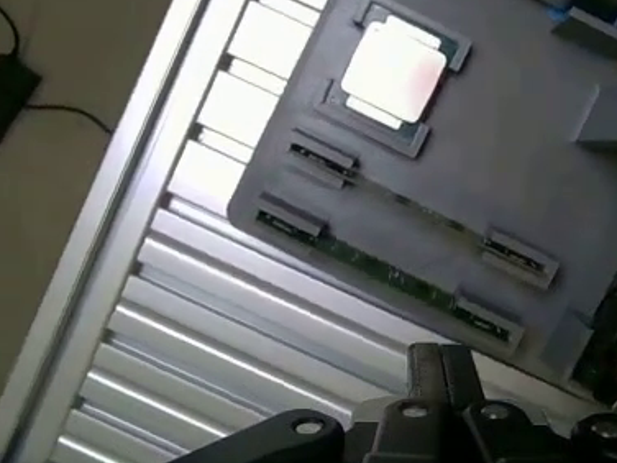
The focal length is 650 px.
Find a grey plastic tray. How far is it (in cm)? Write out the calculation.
Pixel: (489, 163)
Opposite edges: (399, 312), (546, 11)
Apparent size = √((546 − 399)² + (312 − 11)²) = 335 px
True size ≈ 17.1 cm
Depth = focal length × true size ÷ apparent size = 650 × 17.1 ÷ 335 = 33.2 cm
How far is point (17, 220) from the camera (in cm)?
120.6
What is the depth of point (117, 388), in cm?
34.7
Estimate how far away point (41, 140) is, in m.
1.196
